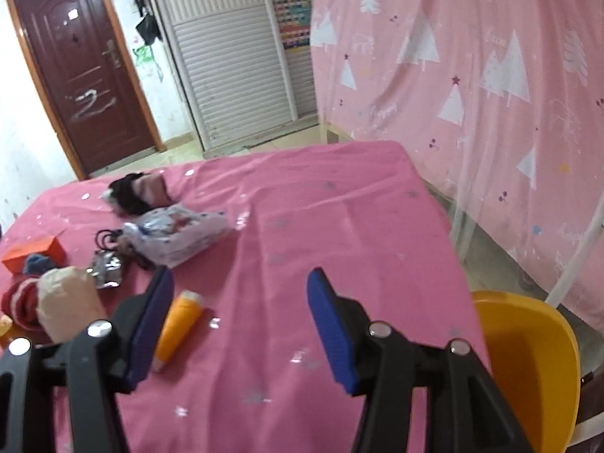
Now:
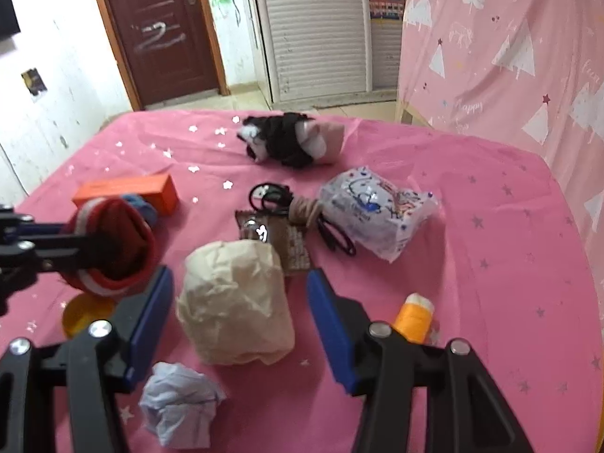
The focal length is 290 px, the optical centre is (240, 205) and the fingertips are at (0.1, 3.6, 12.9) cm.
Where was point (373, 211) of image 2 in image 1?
[149, 236]
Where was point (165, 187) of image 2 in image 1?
[51, 246]
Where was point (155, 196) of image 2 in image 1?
[48, 252]
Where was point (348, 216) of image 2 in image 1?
[138, 242]
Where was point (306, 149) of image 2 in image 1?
[143, 199]
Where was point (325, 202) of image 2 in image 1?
[127, 236]
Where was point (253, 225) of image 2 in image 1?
[100, 261]
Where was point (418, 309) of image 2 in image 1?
[183, 300]
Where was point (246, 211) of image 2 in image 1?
[99, 252]
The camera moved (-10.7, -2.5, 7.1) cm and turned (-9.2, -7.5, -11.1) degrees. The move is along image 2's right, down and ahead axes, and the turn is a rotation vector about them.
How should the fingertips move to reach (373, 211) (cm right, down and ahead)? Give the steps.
In image 1: (149, 236)
Lens distortion: too large to triangulate
Depth by eye ≈ 13.7 cm
Right of the camera ≈ 6.8 cm
Down from the camera ≈ 0.3 cm
From the fingertips = (right, down, depth) - fingertips = (6.8, 0.3, 13.7) - (0.1, 3.6, 12.9) = (6.7, -3.3, 0.8) cm
Is that point where the fingertips would close? no
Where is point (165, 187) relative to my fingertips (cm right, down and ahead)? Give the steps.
In image 1: (51, 246)
Lens distortion: too large to triangulate
Depth by eye ≈ 21.2 cm
Right of the camera = (x - centre x) × depth / focal length = (165 - 240) × 21.2 / 290 = -5.5 cm
Down from the camera = (y - centre y) × depth / focal length = (187 - 205) × 21.2 / 290 = -1.3 cm
From the fingertips = (right, down, depth) - fingertips = (-5.5, -1.3, 21.2) - (0.1, 3.6, 12.9) = (-5.6, -4.9, 8.3) cm
Is that point where the fingertips would close? no
